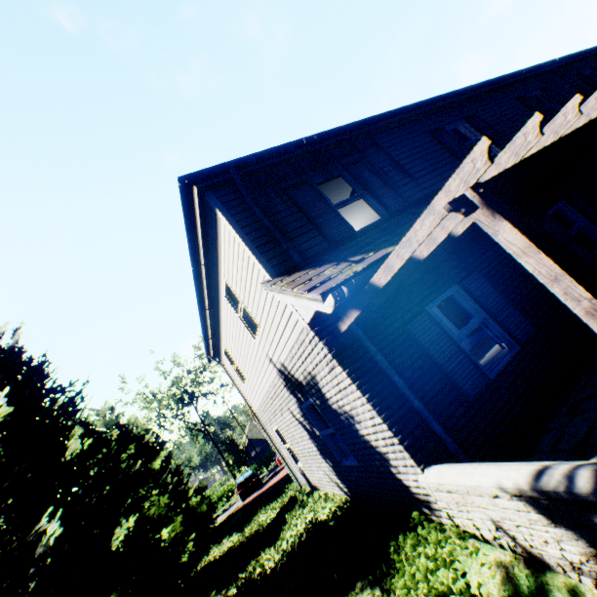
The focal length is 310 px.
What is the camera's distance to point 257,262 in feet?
18.1

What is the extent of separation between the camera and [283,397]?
8.50 meters

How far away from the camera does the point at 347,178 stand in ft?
23.1

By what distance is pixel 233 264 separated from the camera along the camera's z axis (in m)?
6.63

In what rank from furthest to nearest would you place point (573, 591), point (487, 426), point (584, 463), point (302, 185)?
point (302, 185)
point (487, 426)
point (573, 591)
point (584, 463)

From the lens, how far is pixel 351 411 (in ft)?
17.5

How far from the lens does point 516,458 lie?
4.79 metres

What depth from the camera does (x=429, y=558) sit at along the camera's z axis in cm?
411

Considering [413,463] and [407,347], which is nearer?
[413,463]

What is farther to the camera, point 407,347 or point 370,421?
point 407,347

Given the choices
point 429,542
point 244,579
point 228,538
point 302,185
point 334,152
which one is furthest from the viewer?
point 228,538

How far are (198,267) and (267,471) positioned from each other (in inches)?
1654

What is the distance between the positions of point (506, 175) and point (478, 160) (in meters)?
0.59

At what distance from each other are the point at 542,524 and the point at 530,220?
23.1 feet

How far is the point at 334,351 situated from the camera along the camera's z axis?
16.4 ft

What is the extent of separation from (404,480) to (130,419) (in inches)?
818

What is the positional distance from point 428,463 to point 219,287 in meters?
6.16

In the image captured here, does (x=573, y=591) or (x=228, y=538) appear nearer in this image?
(x=573, y=591)

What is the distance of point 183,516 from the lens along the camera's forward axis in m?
18.2

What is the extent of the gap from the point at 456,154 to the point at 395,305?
17.7 ft

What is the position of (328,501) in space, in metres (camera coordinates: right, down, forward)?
(0.81, 5.60, 8.65)

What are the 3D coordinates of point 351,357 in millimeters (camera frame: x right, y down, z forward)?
(845, 940, 5005)

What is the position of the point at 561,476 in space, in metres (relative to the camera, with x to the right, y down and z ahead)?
(2.18, 1.48, 2.64)
